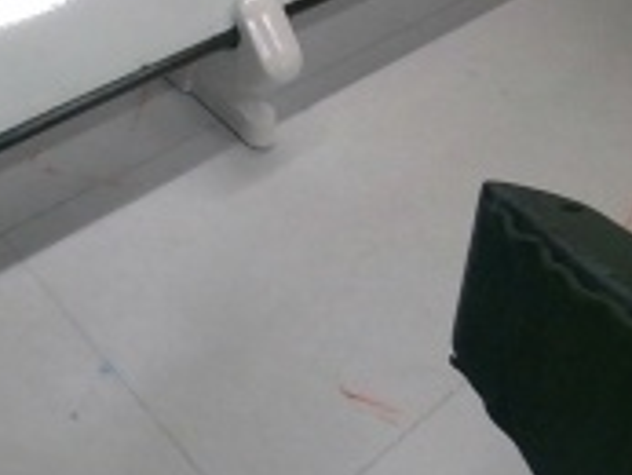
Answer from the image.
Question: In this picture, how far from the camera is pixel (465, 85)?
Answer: 25.6 cm

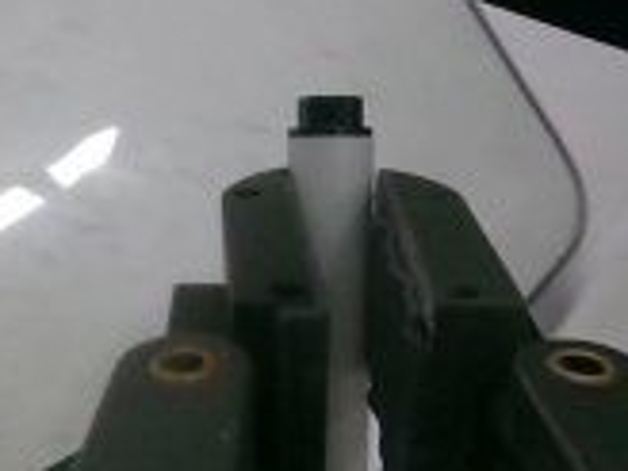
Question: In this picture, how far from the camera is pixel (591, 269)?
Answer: 36.0 cm

